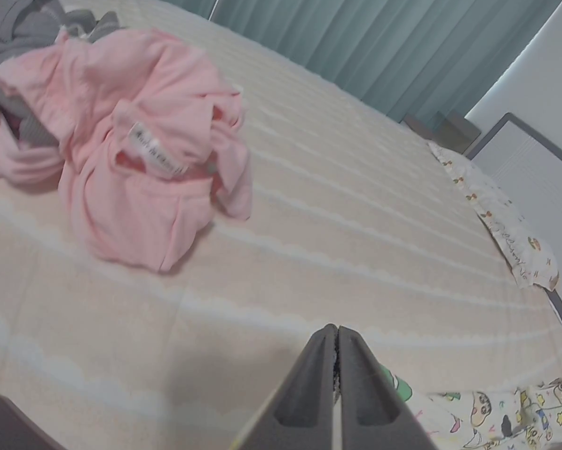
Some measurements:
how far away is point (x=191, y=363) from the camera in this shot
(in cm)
15.4 cm.
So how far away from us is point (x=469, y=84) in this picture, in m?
1.092 m.
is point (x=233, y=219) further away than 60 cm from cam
No.
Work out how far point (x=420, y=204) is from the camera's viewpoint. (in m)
0.493 m.
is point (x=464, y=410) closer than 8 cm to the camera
No.
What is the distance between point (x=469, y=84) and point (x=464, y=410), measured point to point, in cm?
173.8 cm.
